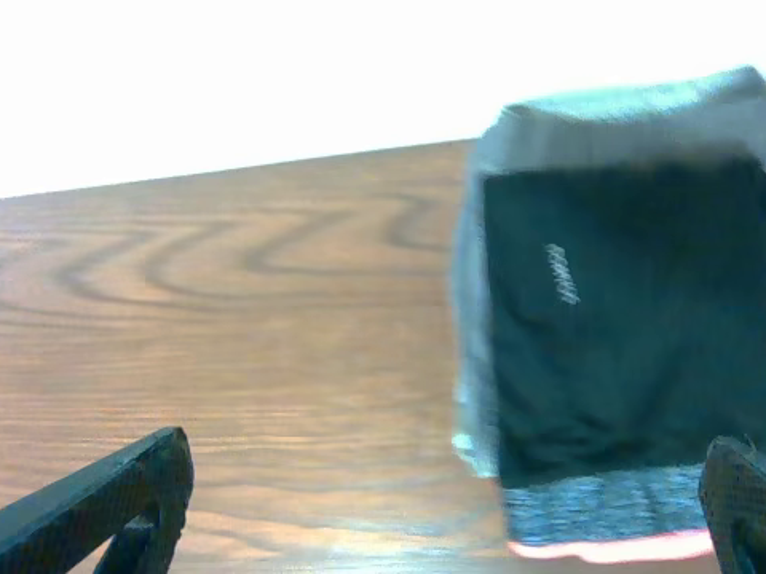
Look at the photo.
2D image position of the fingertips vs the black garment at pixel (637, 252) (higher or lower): Lower.
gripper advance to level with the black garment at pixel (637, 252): 25 cm.
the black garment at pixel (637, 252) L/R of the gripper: Right.
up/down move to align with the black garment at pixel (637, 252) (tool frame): Down by 5 cm.
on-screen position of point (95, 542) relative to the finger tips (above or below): Below.
